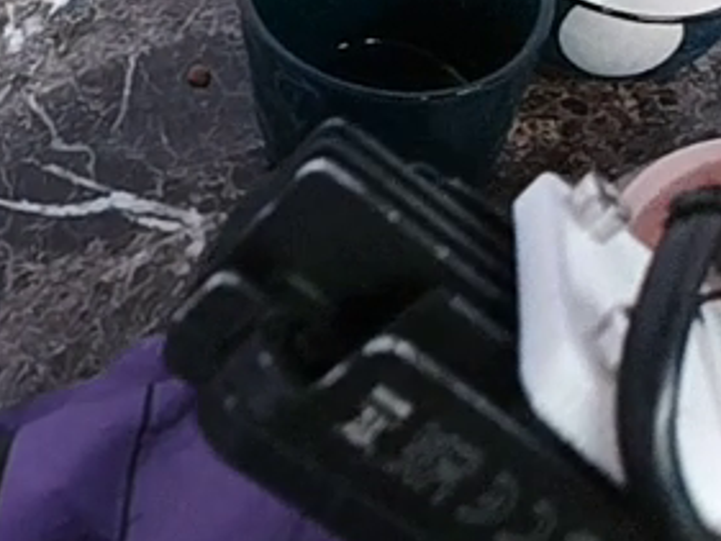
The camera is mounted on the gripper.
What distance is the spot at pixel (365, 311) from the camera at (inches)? Roughly 2.8 inches from the viewpoint.
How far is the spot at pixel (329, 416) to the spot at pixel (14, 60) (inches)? Estimated: 12.0 inches.
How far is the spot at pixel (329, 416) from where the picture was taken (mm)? 69 millimetres from the camera.
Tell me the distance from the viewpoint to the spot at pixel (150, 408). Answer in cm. 13.4 centimetres, roughly.
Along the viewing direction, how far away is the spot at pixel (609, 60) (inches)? Around 11.3 inches.
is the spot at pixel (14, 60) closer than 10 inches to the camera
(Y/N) N
